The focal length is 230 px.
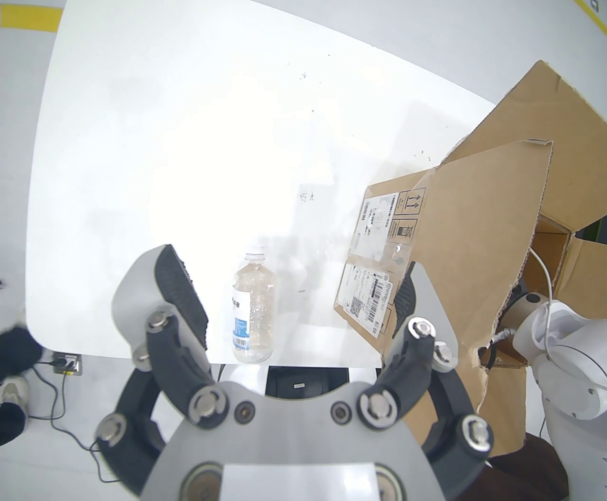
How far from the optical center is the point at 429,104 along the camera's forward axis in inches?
16.44

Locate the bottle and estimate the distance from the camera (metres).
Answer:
[254,309], 0.337 metres

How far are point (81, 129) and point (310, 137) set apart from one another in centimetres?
34.1

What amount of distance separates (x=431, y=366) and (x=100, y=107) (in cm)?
46.7

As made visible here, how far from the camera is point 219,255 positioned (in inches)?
14.55

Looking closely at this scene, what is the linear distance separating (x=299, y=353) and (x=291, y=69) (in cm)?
49.3

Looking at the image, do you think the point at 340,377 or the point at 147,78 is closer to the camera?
the point at 147,78

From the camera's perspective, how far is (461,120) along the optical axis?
437mm

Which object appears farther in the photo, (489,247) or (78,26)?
(78,26)

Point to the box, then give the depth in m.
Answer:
(475, 229), 0.179 m

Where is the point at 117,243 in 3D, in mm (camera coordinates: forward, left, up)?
(332, 269, 15)

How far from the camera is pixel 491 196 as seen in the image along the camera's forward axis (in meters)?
0.17

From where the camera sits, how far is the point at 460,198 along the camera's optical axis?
0.663ft

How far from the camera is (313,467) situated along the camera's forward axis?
4.6cm

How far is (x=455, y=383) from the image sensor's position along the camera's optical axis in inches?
3.06

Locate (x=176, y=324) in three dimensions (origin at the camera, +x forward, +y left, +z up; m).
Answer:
(0.083, 0.045, -0.026)

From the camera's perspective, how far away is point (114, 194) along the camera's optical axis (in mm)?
321

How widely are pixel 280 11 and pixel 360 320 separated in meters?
0.50

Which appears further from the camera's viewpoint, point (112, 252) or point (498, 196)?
point (112, 252)
